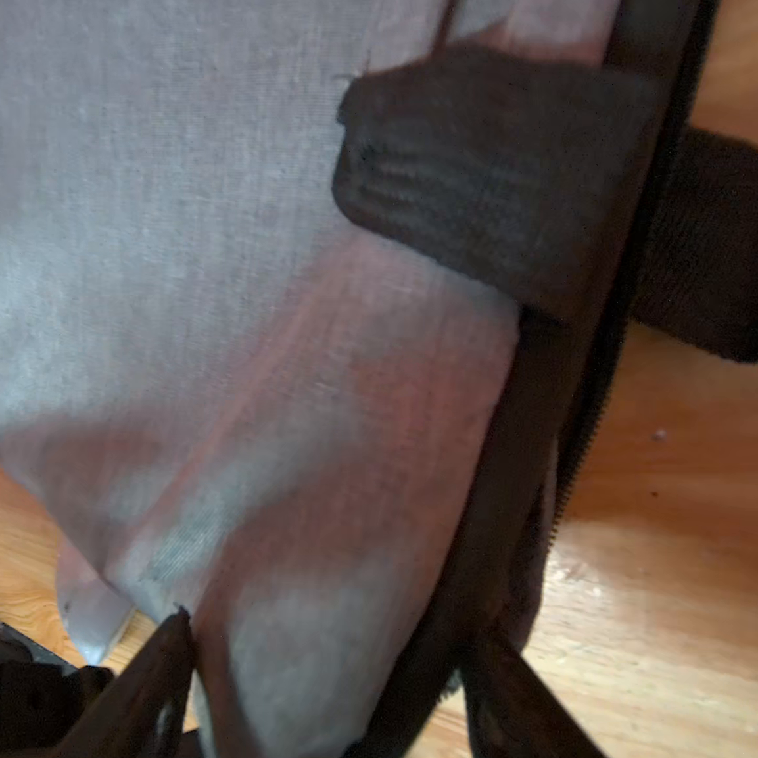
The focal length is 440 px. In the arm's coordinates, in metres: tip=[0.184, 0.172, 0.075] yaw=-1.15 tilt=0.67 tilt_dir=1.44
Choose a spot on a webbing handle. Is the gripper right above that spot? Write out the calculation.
Webbing handle: at (494, 156)
Where the gripper would land: (441, 534)
Error right in the picture ≈ 0.024 m
Error up in the picture ≈ 0.091 m
Picture right, in the arm's axes = (cos(yaw), sin(yaw)) = (cos(-1.15), sin(-1.15)) = (0.408, -0.913)
Picture up, in the arm's axes = (-sin(yaw), cos(yaw)) = (0.913, 0.408)
Move = error right * picture right + error up * picture up = 0.024 * (0.408, -0.913) + 0.091 * (0.913, 0.408) = (0.093, 0.015) m
Target = tip + move = (0.184, 0.172) + (0.093, 0.015) = (0.277, 0.187) m
Length of the move = sqrt(0.093^2 + 0.015^2) = 0.094 m
Lined up (within 0.02 m)? 0.094 >= 0.02, so no
